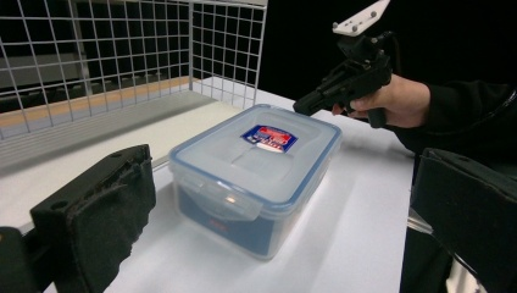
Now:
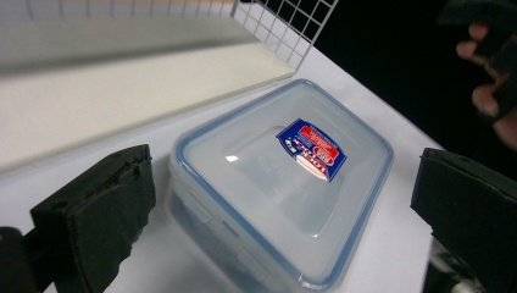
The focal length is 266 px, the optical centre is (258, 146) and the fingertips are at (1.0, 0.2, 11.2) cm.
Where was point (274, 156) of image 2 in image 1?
[240, 146]
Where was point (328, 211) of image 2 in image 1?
[286, 169]
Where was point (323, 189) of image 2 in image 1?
[280, 157]
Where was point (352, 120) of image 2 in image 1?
[301, 118]
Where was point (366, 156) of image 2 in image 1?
[316, 136]
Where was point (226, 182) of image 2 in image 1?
[207, 164]
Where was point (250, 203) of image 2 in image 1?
[226, 172]
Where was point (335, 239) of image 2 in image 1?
[294, 180]
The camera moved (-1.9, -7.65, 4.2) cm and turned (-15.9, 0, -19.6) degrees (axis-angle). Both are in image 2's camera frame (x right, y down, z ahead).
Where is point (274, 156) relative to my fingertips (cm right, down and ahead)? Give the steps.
Same point in image 1: (240, 146)
Lens distortion: small
With the camera's turn undone = (240, 146) rotated by (15.9, 0, 19.6) degrees = (253, 65)
Parallax in y = 65 - 156 = -91 px
Pixels from centre = 65 - 146 = -81 px
Depth = (focal length * move down - pixels from centre * move ahead) / parallax = (266 * (-7.65) - (-81) * 4.2) / (-91) = (-2034.9 - (-340.2)) / (-91) = -1694.7 / (-91) = 18.6 cm
Right of the camera = (x - centre x) * depth / focal length = (274 - 258) * 18.6 / 266 = 1.1 cm
Down from the camera = (y - centre y) * depth / focal length = (156 - 146) * 18.6 / 266 = 0.7 cm
From the fingertips = (right, down, depth) - fingertips = (1.1, 0.7, 18.6) - (1.0, 0.2, 11.2) = (0.1, 0.5, 7.4) cm
Between the fingers? no
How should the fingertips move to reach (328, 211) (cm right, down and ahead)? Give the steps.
Same point in image 1: (286, 169)
Lens distortion: small
With the camera's turn undone = (286, 169) rotated by (15.9, 0, 19.6) degrees = (290, 104)
Parallax in y = 104 - 211 = -107 px
Pixels from centre = 104 - 146 = -42 px
Depth = (focal length * move down - pixels from centre * move ahead) / parallax = (266 * (-7.65) - (-42) * 4.2) / (-107) = (-2034.9 - (-176.4)) / (-107) = -1858.5 / (-107) = 17.4 cm
Right of the camera = (x - centre x) * depth / focal length = (328 - 258) * 17.4 / 266 = 4.6 cm
Down from the camera = (y - centre y) * depth / focal length = (211 - 146) * 17.4 / 266 = 4.3 cm
From the fingertips = (right, down, depth) - fingertips = (4.6, 4.3, 17.4) - (1.0, 0.2, 11.2) = (3.6, 4.1, 6.2) cm
Between the fingers? no
